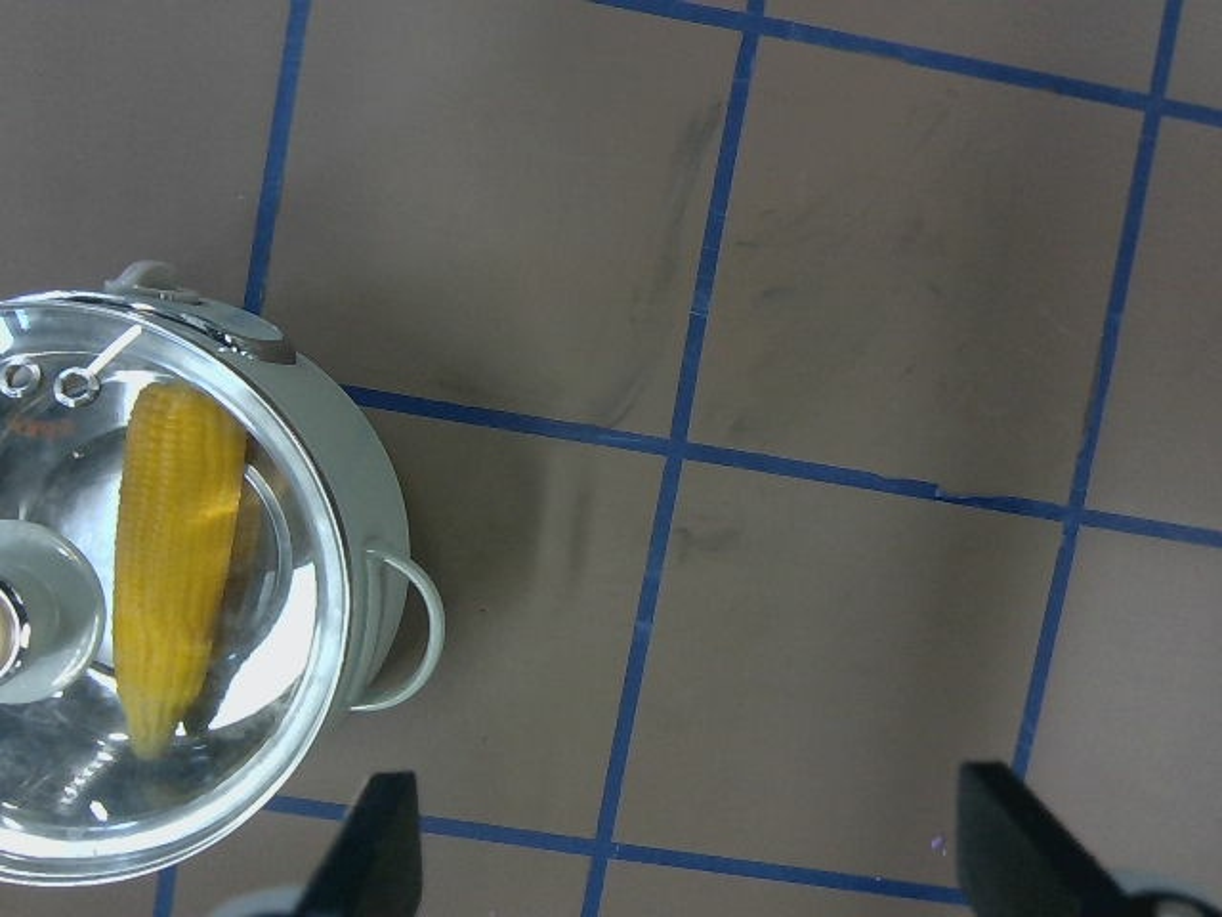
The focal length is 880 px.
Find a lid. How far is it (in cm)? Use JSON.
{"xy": [155, 721], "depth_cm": 41.3}
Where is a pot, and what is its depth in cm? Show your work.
Location: (319, 572)
Edge pixels: (222, 304), (222, 835)
Size in the image = 835 - 304 = 531 px
Physical size ≈ 23.0 cm
Distance from the camera = focal length * physical size / size in the image = 880 * 23.0 / 531 = 38.1 cm
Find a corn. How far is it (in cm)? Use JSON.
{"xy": [184, 459], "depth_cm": 39.6}
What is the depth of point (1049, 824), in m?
0.12
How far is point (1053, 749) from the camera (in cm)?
52.6
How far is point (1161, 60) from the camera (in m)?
0.50
